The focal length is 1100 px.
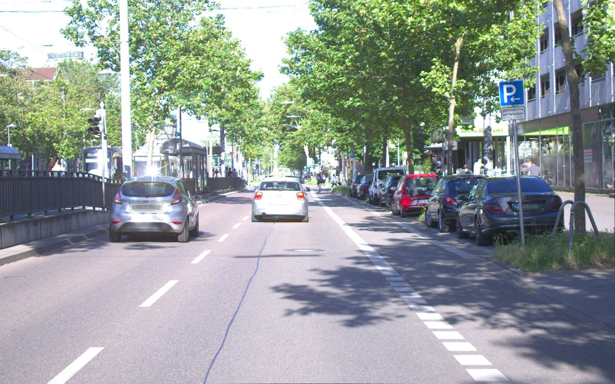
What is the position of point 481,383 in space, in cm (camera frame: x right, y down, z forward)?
(126, 139, 786)

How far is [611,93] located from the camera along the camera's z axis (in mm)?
55640

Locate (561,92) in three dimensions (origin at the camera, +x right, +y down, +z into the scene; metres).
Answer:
(15.44, -5.74, 66.19)

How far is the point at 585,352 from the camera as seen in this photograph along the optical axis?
30.5ft

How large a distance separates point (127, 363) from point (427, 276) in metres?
8.26

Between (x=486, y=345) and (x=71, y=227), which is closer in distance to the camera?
(x=486, y=345)

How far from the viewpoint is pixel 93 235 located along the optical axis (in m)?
24.4

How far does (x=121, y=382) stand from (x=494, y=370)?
111 inches

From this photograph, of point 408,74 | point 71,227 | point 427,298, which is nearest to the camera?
point 427,298

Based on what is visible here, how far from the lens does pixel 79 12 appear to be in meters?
45.5

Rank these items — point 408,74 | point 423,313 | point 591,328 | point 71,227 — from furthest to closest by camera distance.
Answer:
point 408,74 > point 71,227 > point 423,313 > point 591,328

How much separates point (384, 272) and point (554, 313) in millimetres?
4797

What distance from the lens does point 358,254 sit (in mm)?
19795

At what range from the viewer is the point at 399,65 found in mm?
42200

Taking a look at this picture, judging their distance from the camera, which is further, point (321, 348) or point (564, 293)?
point (564, 293)

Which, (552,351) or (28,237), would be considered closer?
(552,351)

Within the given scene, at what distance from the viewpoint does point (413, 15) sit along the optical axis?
3133 cm

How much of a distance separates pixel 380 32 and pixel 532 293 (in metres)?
26.4

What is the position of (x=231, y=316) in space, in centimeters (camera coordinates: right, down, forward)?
(-77, 132, 1135)

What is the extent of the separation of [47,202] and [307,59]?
23238mm

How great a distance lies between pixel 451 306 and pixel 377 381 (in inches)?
185

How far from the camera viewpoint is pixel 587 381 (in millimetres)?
8038

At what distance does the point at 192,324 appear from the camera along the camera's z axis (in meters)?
10.7
